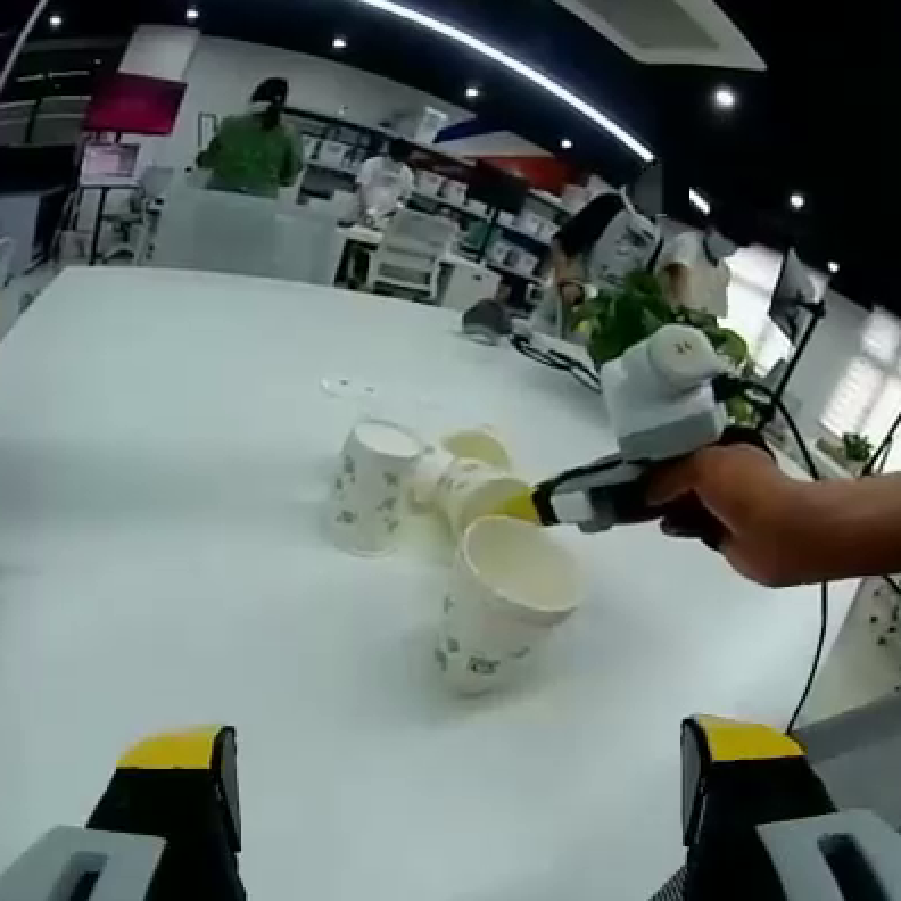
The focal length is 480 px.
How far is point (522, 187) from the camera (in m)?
3.424
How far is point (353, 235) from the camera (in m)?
2.522
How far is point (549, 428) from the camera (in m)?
0.744
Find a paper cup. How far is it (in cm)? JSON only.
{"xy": [476, 488], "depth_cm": 36.2}
